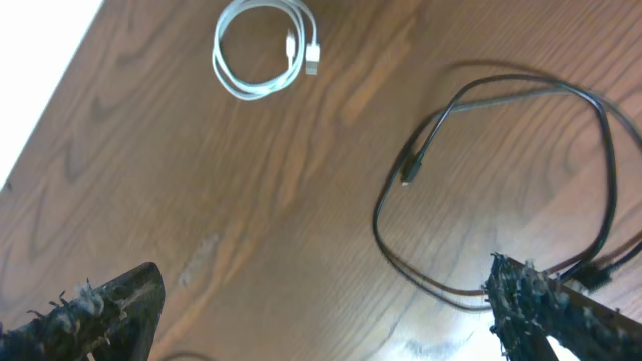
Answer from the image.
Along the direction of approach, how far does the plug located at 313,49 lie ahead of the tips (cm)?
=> 28.7 centimetres
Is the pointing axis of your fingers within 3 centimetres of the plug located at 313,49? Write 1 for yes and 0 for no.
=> 0
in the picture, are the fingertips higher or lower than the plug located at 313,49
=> lower
